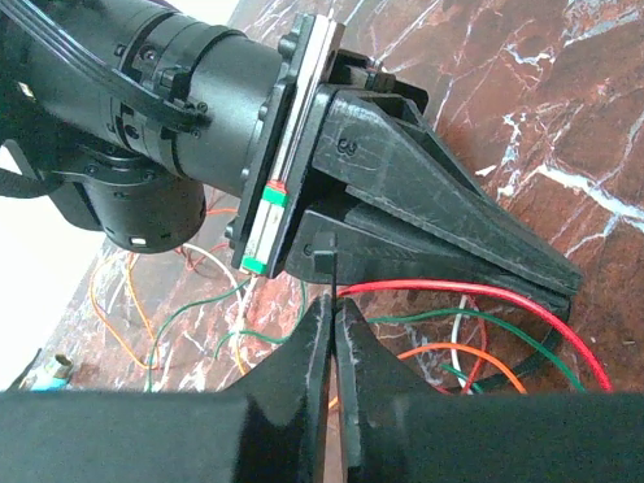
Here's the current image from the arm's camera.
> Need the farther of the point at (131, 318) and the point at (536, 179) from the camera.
The point at (131, 318).
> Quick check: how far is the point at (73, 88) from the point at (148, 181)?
Around 4.9 centimeters.
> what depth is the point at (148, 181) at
Around 21.7 centimeters.
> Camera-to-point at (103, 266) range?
Around 56.6 centimeters.
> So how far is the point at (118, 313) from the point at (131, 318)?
Around 3.4 centimeters.
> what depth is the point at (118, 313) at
Around 47.3 centimeters.
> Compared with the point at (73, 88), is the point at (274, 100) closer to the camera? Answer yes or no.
Yes.
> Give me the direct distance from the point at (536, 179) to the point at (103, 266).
Around 49.2 centimeters.
